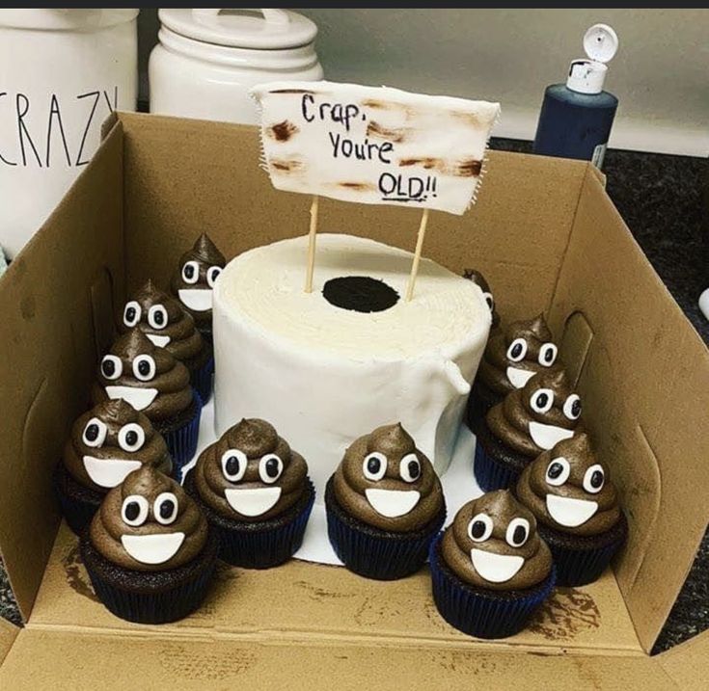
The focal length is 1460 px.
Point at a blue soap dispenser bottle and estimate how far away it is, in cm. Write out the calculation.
Position in the image: (581, 103)
Edge pixels: (563, 157), (606, 24)
Size in pixels = √((606 − 563)² + (157 − 24)²) = 140 px
Physical size ≈ 10.3 cm
Depth = focal length × physical size ÷ size in pixels = 1460 × 10.3 ÷ 140 = 107.4 cm
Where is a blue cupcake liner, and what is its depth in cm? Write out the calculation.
Position in the image: (483, 601)
Edge pixels: (432, 589), (532, 614)
Size in pixels = √((532 − 432)² + (614 − 589)²) = 103 px
Physical size ≈ 6.0 cm
Depth = focal length × physical size ÷ size in pixels = 1460 × 6.0 ÷ 103 = 85.0 cm
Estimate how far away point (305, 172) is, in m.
0.920
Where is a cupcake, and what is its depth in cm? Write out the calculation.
Position in the image: (149, 550)
Edge pixels: (142, 467), (157, 622)
Size in pixels = √((157 − 142)² + (622 − 467)²) = 156 px
Physical size ≈ 8.8 cm
Depth = focal length × physical size ÷ size in pixels = 1460 × 8.8 ÷ 156 = 82.4 cm
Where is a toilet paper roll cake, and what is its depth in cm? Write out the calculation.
Position in the image: (344, 346)
Edge pixels: (215, 332), (479, 359)
Size in pixels = √((479 − 215)² + (359 − 332)²) = 265 px
Physical size ≈ 16.9 cm
Depth = focal length × physical size ÷ size in pixels = 1460 × 16.9 ÷ 265 = 93.1 cm
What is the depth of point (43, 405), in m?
0.877
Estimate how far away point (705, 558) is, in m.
0.892
